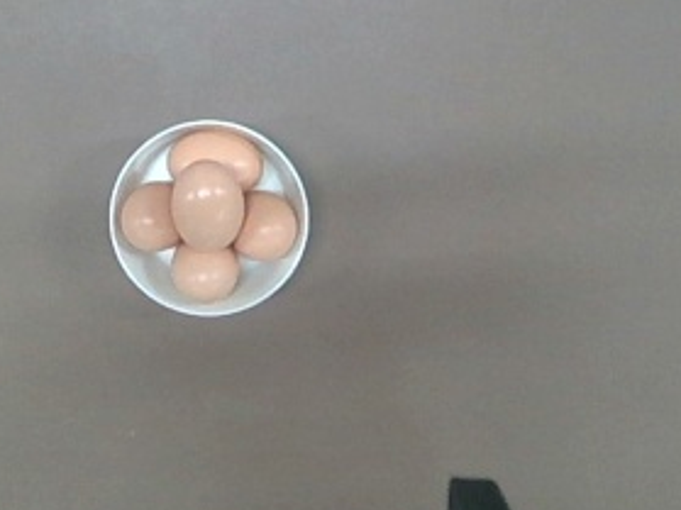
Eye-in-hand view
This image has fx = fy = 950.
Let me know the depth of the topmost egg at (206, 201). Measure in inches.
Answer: 21.4 inches
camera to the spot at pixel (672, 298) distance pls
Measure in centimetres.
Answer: 64.8 centimetres
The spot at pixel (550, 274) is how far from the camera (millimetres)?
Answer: 637 millimetres
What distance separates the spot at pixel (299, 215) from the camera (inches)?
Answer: 22.8 inches
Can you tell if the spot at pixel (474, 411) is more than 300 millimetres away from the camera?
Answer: Yes
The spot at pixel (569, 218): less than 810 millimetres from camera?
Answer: Yes
